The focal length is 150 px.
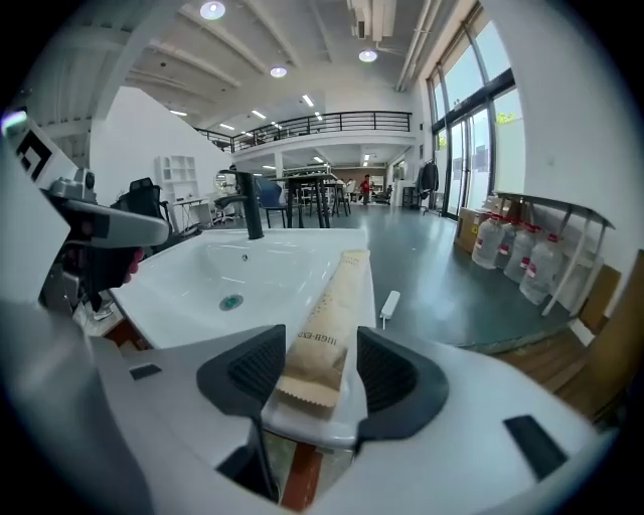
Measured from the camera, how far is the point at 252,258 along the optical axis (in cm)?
36.2

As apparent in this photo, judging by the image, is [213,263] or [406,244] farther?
[406,244]

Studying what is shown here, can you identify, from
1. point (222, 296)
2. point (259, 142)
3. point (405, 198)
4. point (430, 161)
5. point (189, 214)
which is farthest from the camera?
point (259, 142)

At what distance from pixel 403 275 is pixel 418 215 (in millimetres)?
3123

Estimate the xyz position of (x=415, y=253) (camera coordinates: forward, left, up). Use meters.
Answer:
(1.447, -0.972, 0.006)

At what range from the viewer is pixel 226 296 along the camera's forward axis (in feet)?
1.068

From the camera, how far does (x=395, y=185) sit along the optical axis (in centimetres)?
514.7

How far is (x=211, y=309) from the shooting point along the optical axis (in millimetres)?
282

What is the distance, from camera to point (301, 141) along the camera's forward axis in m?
4.995

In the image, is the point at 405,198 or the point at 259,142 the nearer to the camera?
the point at 405,198

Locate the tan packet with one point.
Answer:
[327,321]

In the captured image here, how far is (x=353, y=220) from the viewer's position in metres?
2.876

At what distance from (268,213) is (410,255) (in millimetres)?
1761

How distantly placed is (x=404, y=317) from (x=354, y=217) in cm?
268.7

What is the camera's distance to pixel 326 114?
4503 mm

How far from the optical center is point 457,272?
106.9 centimetres

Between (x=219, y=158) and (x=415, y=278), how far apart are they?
5.826m

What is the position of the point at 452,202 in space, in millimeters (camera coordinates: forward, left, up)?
(2956, -3205, 1282)
